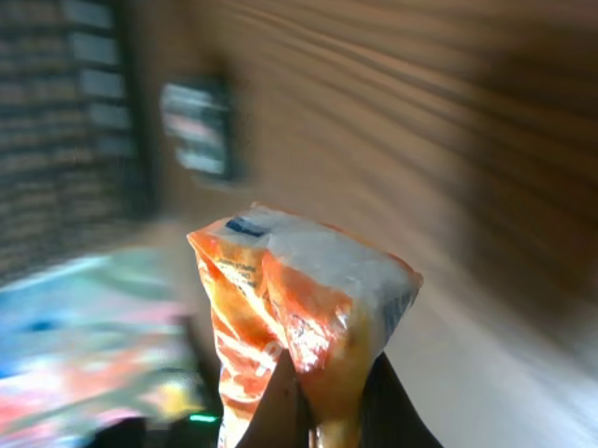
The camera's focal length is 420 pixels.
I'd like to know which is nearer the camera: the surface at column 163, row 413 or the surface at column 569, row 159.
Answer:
the surface at column 569, row 159
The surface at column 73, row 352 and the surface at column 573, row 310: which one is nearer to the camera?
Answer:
the surface at column 573, row 310
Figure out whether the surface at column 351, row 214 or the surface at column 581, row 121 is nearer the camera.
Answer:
the surface at column 581, row 121
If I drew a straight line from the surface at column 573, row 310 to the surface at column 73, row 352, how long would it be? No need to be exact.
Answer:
119 cm
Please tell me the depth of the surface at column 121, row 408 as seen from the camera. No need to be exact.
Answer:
122 cm
